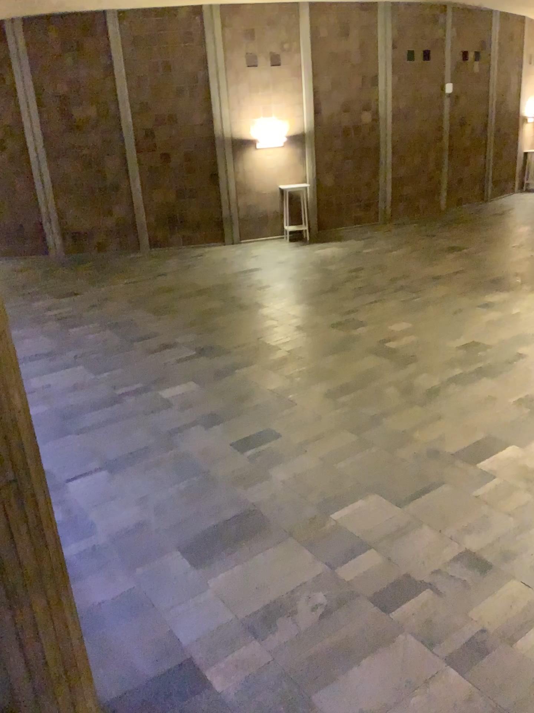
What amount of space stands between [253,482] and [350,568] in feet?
3.57

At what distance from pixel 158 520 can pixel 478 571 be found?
1952 mm

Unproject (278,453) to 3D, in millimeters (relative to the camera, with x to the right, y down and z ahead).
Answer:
(93, 795, 4469)

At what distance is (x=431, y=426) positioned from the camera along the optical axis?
472 centimetres

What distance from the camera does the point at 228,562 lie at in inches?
134

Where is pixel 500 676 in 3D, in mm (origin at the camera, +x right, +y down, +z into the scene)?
(1030, 1438, 2594)

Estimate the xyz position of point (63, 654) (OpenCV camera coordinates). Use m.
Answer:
(-0.72, 1.09, 2.12)

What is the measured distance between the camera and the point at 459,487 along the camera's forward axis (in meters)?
3.93

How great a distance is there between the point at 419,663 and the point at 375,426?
225 cm

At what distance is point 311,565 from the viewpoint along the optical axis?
3.34 meters

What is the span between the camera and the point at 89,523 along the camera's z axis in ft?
12.6

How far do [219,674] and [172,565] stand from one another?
33.1 inches

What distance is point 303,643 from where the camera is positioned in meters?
2.83

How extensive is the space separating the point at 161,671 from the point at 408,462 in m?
2.26

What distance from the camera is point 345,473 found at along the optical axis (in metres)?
4.18

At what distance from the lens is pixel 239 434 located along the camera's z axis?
187 inches

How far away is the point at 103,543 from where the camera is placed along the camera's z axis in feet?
11.9
